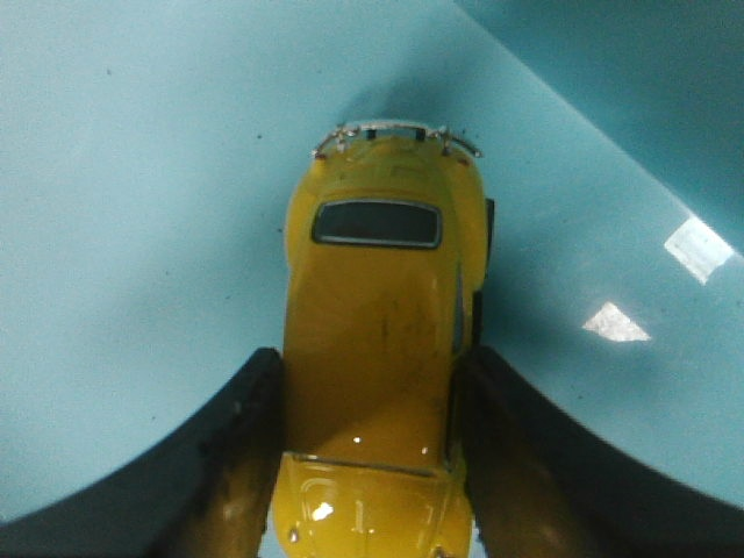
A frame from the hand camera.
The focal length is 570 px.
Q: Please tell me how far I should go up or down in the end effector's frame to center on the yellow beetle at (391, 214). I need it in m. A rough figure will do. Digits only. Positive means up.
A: 0.04
